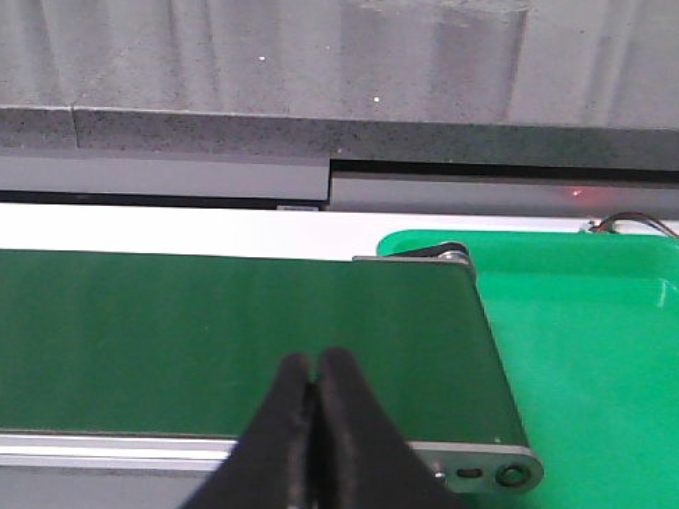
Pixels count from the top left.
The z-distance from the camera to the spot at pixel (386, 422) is 3.5 inches.
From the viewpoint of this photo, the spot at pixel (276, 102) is 24.1 inches away.
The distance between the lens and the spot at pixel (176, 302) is 15.8 inches.
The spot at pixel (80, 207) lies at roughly 24.4 inches from the camera.
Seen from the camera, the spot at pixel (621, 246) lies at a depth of 21.9 inches.
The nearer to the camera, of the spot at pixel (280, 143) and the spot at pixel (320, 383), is the spot at pixel (320, 383).
